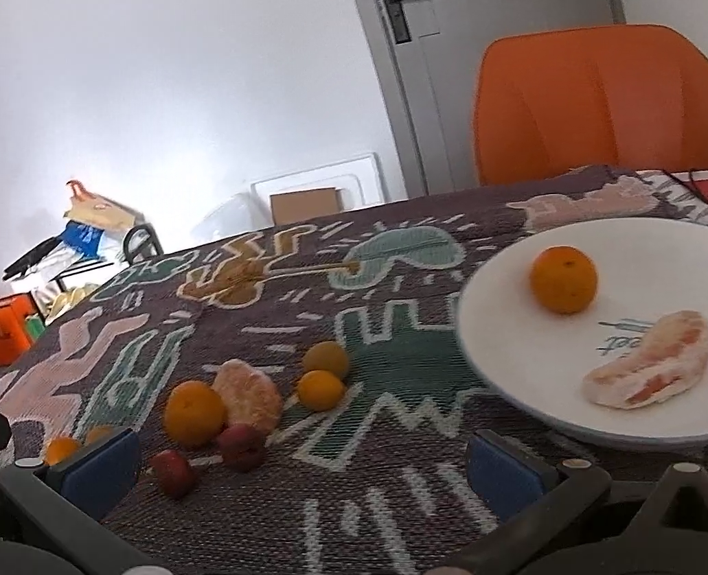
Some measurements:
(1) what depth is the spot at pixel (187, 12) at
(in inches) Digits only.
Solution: 61.5
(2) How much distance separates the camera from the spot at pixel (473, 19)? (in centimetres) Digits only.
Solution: 148.8
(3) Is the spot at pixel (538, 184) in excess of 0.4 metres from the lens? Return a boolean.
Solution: true
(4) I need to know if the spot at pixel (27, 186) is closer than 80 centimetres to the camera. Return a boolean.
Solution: false
